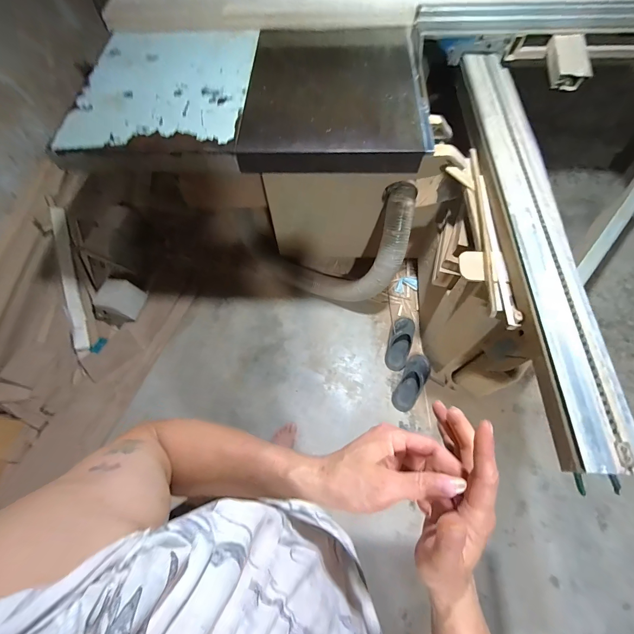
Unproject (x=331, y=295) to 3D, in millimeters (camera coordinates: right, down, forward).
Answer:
(70, -105, 1561)

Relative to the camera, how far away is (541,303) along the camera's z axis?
2.539 feet

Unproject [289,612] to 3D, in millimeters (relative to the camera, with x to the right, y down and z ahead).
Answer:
(-19, 203, 214)

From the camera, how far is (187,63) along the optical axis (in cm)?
117.7

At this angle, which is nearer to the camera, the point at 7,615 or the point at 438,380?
the point at 7,615

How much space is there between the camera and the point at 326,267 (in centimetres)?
181.4

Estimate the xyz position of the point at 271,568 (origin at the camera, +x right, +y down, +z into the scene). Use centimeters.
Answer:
(-3.5, 19.3, 24.0)

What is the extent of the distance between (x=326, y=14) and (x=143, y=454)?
170.7cm

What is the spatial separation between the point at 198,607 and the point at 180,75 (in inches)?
59.03

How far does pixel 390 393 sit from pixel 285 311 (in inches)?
26.97

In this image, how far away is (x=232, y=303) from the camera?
1736 mm

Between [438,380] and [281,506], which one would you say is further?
[438,380]

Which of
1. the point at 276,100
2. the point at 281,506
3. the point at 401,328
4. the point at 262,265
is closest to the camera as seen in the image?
the point at 281,506

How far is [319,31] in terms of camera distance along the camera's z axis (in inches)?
50.36

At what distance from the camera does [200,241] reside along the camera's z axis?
1.819m

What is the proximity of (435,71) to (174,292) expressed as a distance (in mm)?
1880

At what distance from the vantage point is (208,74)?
45.39 inches

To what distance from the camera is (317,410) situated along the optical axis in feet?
4.816

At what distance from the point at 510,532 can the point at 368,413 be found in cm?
71.0

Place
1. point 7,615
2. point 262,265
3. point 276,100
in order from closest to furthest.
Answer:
point 7,615
point 276,100
point 262,265

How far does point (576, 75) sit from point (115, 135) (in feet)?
5.222

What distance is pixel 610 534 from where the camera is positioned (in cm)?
125.8

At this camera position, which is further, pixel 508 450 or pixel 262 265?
pixel 262 265
